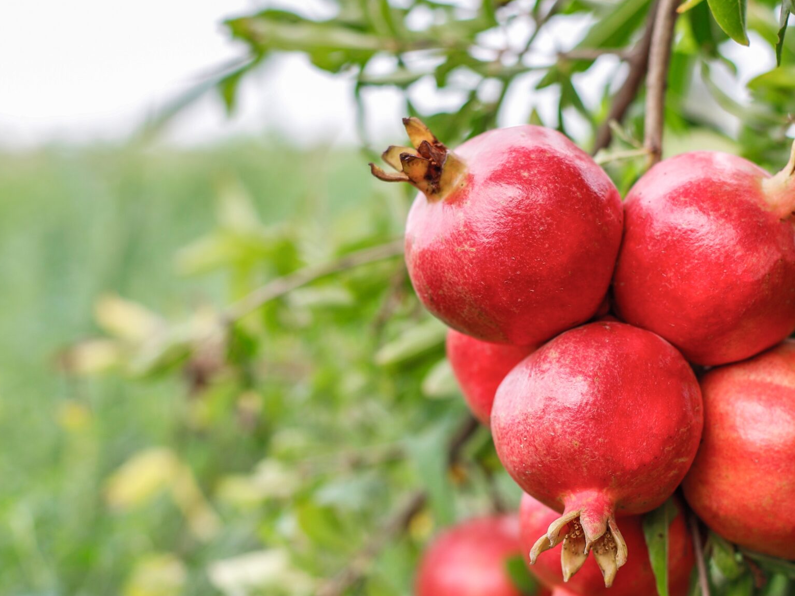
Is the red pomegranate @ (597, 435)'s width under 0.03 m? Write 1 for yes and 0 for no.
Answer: 0
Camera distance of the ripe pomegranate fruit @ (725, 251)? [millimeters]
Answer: Approximately 390 mm.
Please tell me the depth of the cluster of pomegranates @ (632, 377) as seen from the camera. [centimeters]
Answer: Approximately 37.7 cm.
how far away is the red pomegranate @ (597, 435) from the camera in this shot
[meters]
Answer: Approximately 0.367 m.
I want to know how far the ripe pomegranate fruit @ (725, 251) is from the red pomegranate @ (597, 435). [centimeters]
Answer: Approximately 8.6 cm.
